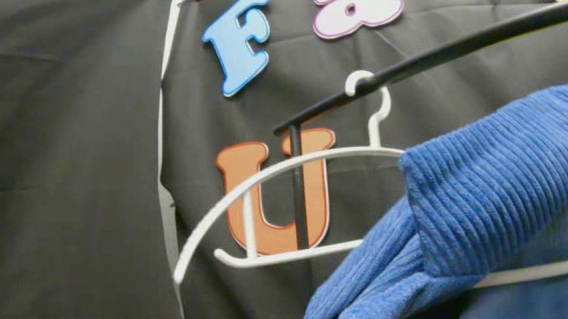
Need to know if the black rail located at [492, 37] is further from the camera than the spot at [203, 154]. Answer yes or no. No
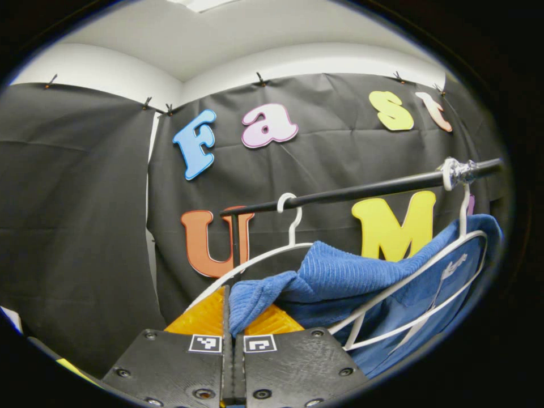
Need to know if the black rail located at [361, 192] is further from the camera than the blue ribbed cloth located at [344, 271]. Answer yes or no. Yes
